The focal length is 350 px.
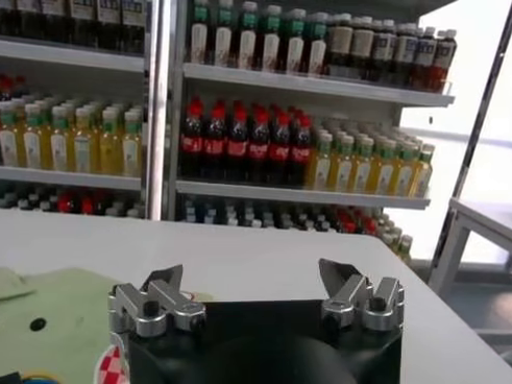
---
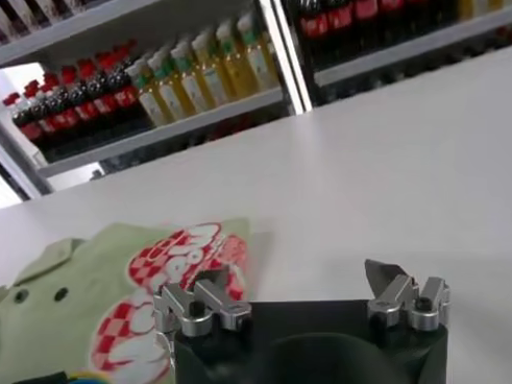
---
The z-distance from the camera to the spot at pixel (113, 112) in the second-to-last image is 104.2 cm.
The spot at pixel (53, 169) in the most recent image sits 125.0 cm from the camera.
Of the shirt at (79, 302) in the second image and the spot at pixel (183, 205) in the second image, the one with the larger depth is the spot at pixel (183, 205) in the second image.
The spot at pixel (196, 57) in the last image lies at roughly 106.9 cm from the camera.
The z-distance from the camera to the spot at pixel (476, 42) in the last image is 107.7 cm.
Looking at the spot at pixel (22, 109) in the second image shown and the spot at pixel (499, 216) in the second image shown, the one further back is the spot at pixel (22, 109) in the second image shown.
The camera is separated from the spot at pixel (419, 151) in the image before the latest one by 119.0 cm.
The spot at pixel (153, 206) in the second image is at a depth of 49.7 cm.
